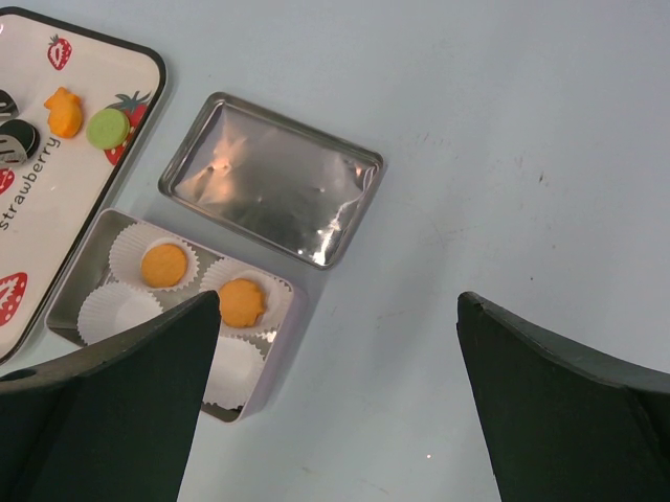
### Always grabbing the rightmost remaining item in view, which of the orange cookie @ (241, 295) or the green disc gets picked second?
the green disc

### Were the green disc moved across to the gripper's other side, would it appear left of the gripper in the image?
no

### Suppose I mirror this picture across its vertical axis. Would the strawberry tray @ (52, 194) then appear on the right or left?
right

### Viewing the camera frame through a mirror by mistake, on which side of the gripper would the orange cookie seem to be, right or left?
right

